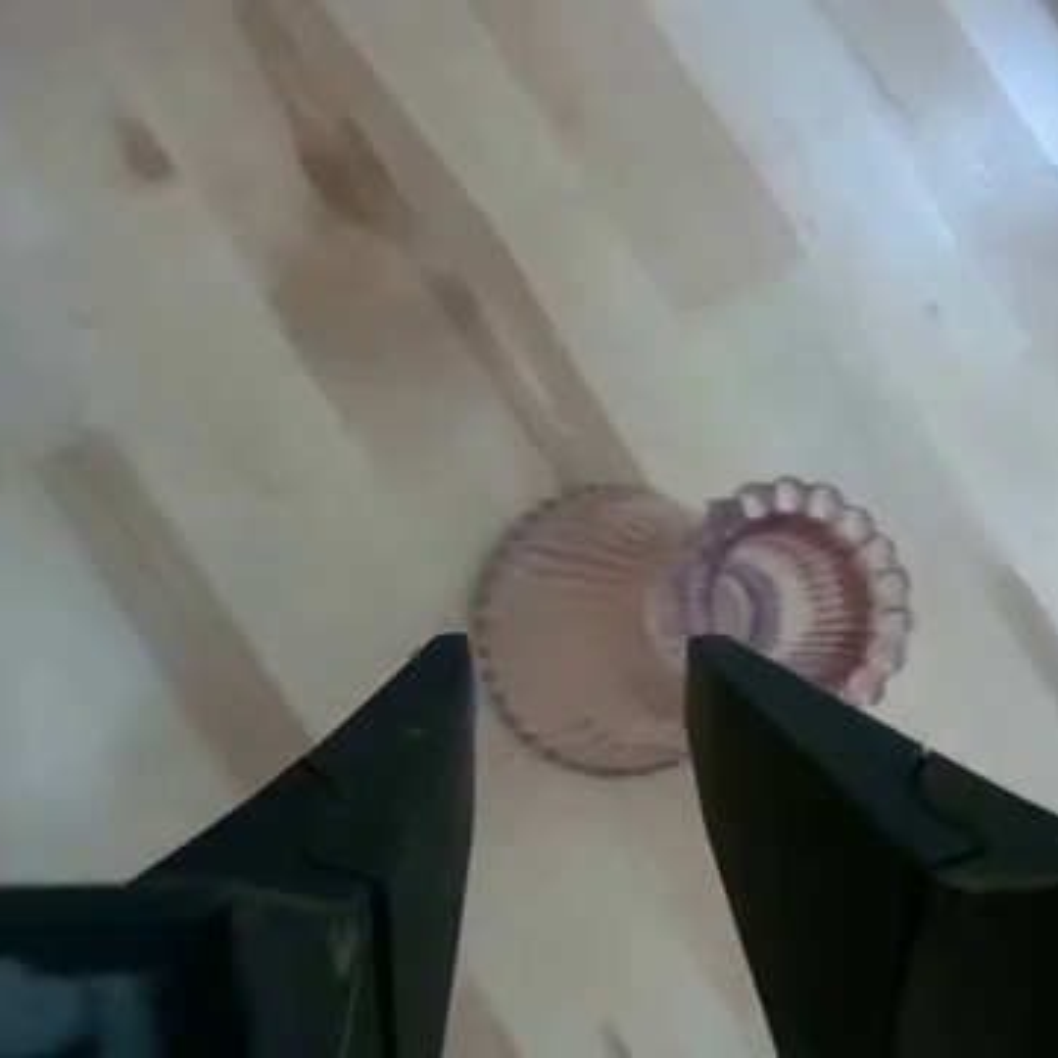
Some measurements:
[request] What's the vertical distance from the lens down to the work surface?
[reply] It's 22.1 centimetres up.
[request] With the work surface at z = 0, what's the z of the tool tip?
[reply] The drop is 11.5 centimetres.
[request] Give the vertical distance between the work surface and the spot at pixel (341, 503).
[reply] Its height is 0.0 centimetres.
